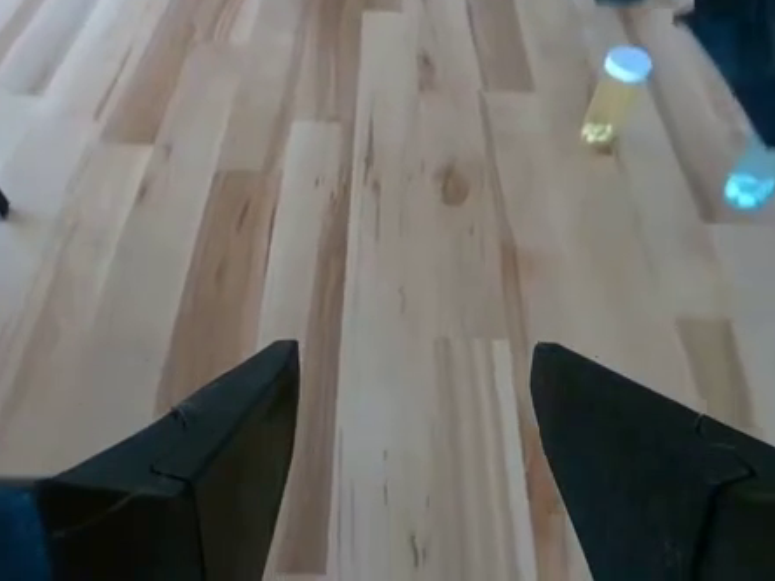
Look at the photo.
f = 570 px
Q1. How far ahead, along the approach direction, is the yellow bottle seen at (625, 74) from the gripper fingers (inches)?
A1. 10.6 inches

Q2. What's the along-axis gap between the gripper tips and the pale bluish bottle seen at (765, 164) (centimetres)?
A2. 20.4 centimetres

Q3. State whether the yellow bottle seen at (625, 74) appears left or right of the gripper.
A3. Right

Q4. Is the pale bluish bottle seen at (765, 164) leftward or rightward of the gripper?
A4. Right

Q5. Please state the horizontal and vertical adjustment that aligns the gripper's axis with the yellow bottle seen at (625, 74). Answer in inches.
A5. Right by 5.6 inches; up by 2.0 inches

